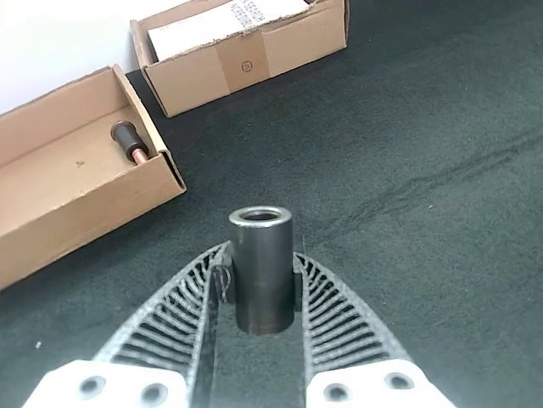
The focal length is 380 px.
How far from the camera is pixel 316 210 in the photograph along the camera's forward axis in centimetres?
25.8

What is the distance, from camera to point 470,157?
256 mm

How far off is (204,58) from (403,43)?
0.188m

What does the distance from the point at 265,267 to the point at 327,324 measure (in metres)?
0.028

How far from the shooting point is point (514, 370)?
171 mm

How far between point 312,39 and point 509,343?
0.290 metres

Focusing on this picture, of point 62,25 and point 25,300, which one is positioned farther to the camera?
point 62,25

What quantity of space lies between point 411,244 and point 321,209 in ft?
0.201

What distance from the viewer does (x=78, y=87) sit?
0.354m

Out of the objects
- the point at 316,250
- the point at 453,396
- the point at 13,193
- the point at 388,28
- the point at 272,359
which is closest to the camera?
the point at 453,396

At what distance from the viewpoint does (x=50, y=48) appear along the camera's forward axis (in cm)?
39.0

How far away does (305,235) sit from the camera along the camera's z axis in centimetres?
24.7

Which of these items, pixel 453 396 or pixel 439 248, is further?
pixel 439 248

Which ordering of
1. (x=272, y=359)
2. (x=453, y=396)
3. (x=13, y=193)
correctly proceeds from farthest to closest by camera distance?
(x=13, y=193), (x=272, y=359), (x=453, y=396)

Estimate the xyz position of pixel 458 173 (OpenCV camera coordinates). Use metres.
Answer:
(0.123, -0.016, 0.250)

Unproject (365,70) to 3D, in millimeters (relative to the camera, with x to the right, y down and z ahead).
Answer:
(89, -117, 353)

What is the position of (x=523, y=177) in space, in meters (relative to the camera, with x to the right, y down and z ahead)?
(0.156, -0.013, 0.236)

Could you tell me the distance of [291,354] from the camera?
0.199 metres

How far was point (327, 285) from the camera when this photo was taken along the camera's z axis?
113 mm

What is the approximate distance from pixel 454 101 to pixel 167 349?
0.286m

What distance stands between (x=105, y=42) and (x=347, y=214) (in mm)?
321

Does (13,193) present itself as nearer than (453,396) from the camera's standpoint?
No

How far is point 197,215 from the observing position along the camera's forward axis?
0.919 feet
